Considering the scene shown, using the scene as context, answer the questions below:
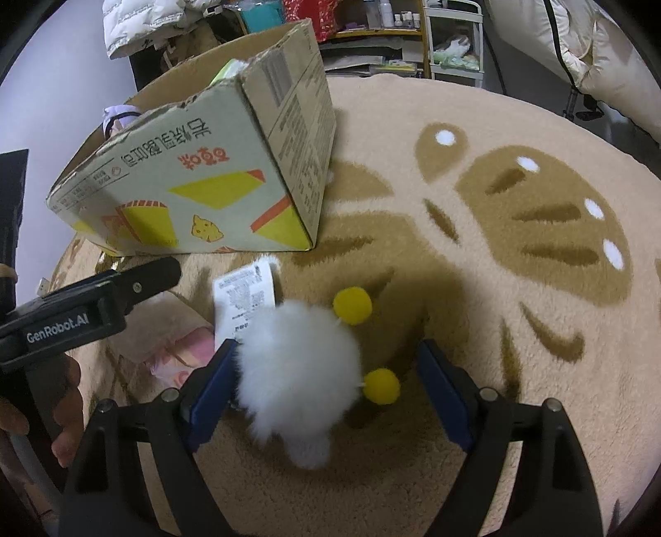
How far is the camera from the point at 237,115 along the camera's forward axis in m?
0.073

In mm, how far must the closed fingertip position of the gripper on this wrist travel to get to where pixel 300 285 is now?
39

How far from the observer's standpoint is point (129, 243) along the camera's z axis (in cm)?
16.9

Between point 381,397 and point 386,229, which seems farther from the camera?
point 386,229

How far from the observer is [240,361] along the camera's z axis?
95 millimetres

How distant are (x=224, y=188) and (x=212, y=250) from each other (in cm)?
7.1

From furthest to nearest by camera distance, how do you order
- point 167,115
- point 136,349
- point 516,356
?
1. point 136,349
2. point 516,356
3. point 167,115

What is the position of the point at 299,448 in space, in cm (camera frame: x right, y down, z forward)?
(-1.5, 8.7, 10.5)

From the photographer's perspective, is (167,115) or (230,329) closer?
(167,115)

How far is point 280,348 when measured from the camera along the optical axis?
0.089 metres

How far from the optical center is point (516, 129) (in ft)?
0.604

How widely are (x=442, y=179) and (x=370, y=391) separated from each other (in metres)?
0.149

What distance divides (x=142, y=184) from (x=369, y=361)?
151 mm

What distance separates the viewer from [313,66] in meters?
0.128

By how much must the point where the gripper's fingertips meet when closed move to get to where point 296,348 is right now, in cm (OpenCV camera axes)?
(-1.3, -1.0, -4.1)

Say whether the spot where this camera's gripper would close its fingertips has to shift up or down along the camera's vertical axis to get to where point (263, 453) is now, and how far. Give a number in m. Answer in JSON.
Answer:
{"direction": "down", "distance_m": 0.057}

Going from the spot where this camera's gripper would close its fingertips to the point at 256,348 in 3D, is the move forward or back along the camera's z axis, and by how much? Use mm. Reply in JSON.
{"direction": "back", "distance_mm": 36}

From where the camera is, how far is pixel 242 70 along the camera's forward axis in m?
0.061

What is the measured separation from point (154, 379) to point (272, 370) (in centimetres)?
11.8

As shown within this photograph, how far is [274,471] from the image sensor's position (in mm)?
100

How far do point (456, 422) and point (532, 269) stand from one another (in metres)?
0.108

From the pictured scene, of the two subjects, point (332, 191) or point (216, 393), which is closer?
point (216, 393)

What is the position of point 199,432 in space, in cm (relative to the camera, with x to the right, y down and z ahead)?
(-4.1, 5.1, 6.2)

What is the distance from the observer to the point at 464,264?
13.1 cm

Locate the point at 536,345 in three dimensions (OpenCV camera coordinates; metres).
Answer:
(0.110, 0.038, 0.098)

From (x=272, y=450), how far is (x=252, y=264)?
0.359ft

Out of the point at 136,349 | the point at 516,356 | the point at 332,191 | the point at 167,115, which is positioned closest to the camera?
the point at 167,115
